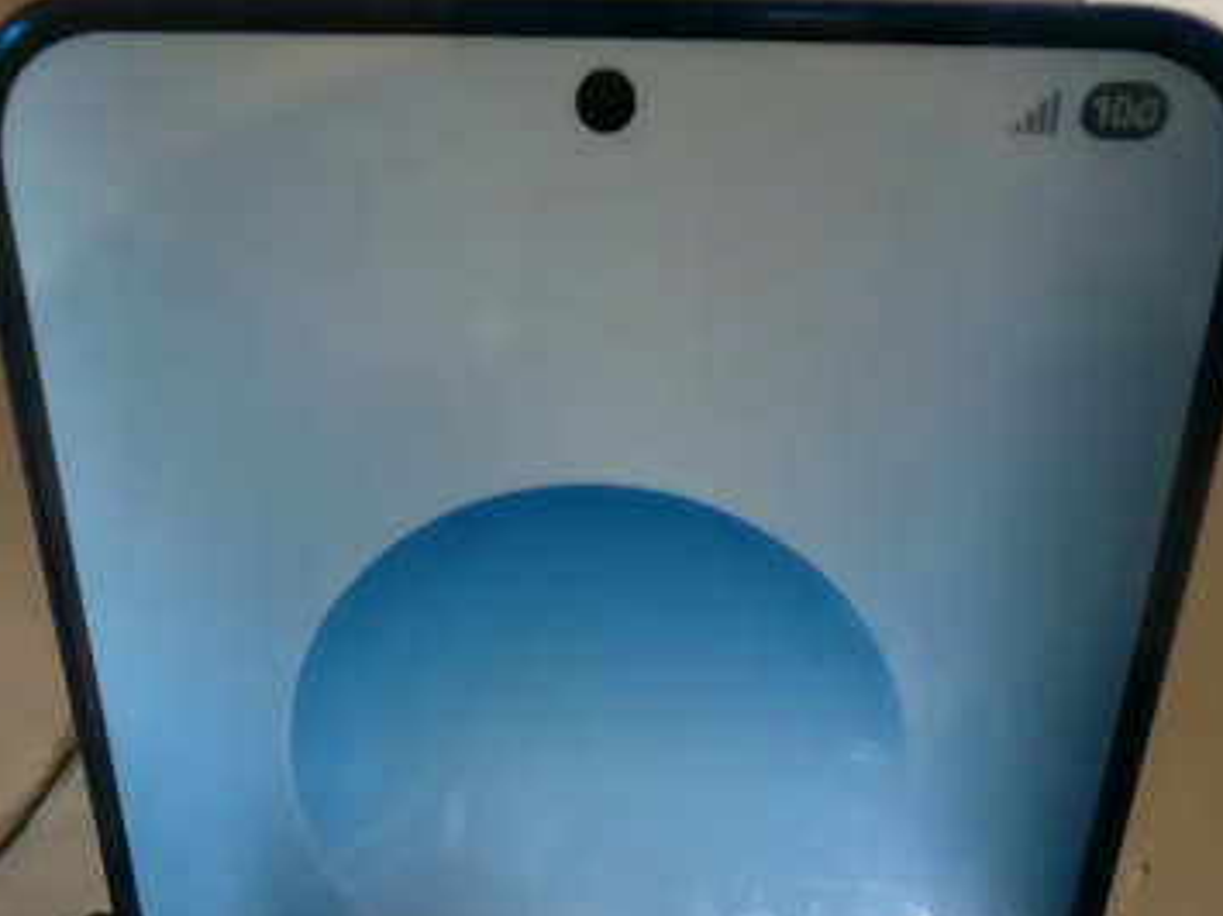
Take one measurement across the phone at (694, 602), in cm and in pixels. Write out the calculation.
Actual span: about 7.6 cm
Opposite edges: (53, 594), (1176, 609)
Span in the image = sqrt((1176 - 53)^2 + (609 - 594)^2) = 1123 px
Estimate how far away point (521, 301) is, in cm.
6.8
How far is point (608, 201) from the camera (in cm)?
6.6
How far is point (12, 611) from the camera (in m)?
0.295
